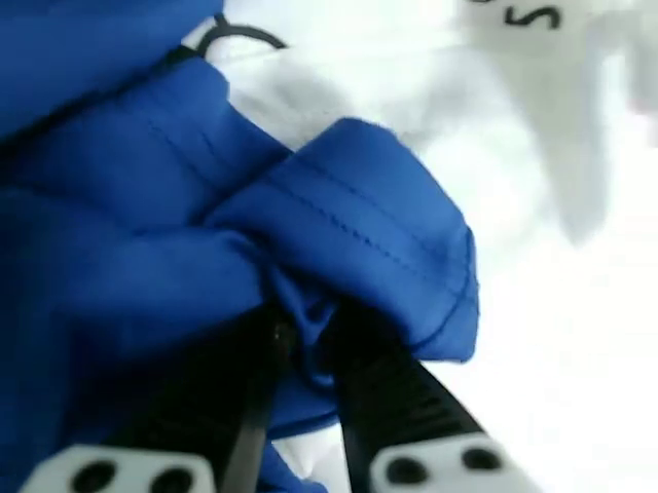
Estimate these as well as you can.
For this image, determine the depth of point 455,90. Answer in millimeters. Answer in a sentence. Point 455,90 appears at a camera distance of 134 millimeters.
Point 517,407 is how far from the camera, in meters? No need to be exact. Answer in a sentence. The camera is separated from point 517,407 by 0.16 meters.
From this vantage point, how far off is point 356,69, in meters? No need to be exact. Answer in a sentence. Measured from the camera, point 356,69 is 0.13 meters away.
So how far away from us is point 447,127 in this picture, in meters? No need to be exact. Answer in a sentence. The estimated depth of point 447,127 from the camera is 0.14 meters.
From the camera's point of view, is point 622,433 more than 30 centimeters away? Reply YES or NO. NO
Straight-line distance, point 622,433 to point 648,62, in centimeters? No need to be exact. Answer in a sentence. Point 622,433 and point 648,62 are 12 centimeters apart.
